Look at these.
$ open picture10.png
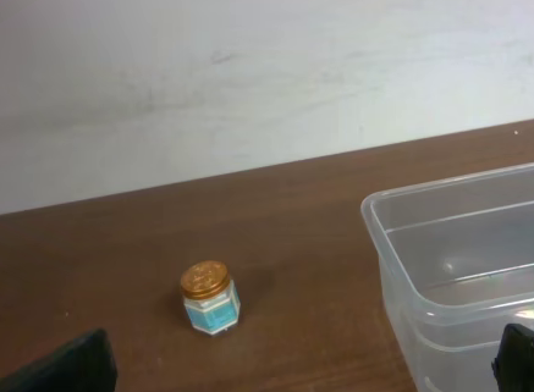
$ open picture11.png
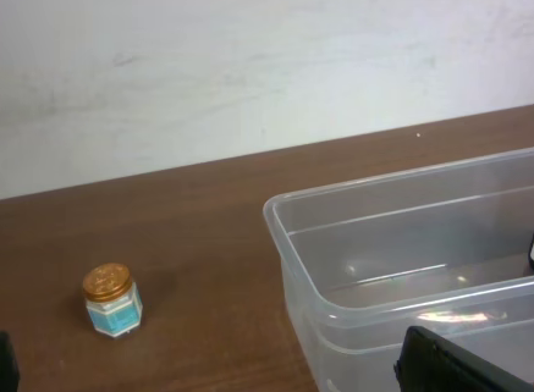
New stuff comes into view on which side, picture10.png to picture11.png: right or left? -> right
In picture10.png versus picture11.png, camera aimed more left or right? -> left
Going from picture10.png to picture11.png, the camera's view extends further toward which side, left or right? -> right
